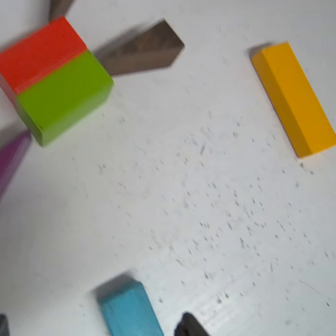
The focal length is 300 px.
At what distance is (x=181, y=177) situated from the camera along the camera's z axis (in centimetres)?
23.7

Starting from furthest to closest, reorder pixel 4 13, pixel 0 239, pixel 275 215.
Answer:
pixel 275 215 > pixel 4 13 > pixel 0 239

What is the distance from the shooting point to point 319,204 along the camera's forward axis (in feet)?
0.917

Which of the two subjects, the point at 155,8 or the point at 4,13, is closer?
the point at 4,13

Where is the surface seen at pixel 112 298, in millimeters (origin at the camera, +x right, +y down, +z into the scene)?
(-35, 75, 184)

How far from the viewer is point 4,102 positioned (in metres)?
0.194

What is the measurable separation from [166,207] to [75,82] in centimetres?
10.5

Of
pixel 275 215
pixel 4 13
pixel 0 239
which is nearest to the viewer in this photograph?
pixel 0 239

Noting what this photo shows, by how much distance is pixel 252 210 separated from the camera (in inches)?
10.00

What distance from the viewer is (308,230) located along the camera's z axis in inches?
10.61

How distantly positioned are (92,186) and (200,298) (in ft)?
0.341

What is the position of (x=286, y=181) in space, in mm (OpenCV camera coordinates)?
(89, 10, 272)

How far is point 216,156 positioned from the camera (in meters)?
0.253

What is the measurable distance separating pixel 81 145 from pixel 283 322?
0.185m

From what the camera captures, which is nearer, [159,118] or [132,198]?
[132,198]

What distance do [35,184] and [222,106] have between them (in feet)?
0.534

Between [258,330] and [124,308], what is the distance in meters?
0.102

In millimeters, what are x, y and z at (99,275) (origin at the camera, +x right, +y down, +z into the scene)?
(-46, 67, 197)

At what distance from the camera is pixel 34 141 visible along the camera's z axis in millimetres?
198

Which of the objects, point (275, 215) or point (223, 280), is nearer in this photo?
point (223, 280)

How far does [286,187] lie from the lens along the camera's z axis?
10.68 inches

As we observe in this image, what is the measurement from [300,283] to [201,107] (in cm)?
14.2

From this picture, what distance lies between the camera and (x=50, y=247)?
18.8 cm
